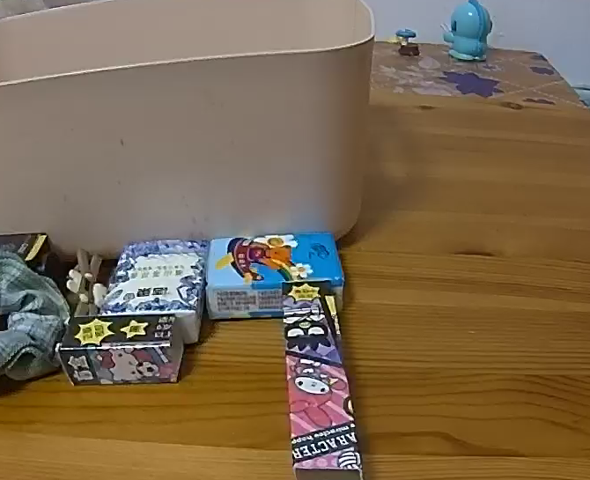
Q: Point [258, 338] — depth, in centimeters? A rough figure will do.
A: 31 centimeters
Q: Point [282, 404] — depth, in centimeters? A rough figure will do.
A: 27 centimeters
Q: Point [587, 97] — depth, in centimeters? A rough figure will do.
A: 76 centimeters
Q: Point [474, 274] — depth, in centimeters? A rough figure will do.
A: 35 centimeters
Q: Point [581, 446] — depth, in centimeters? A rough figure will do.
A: 24 centimeters
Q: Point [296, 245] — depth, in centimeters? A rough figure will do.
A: 34 centimeters
